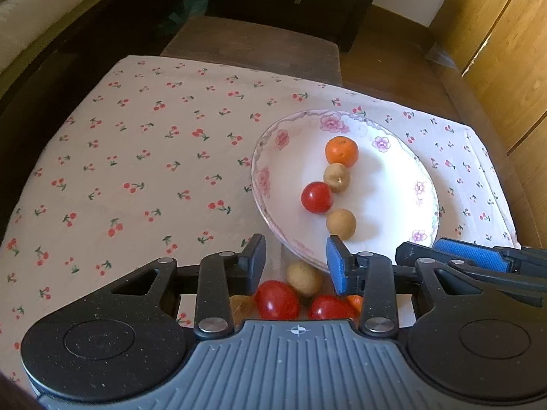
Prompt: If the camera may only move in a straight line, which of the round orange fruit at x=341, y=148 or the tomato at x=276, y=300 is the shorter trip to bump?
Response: the tomato

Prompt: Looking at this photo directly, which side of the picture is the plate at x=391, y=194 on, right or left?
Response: right

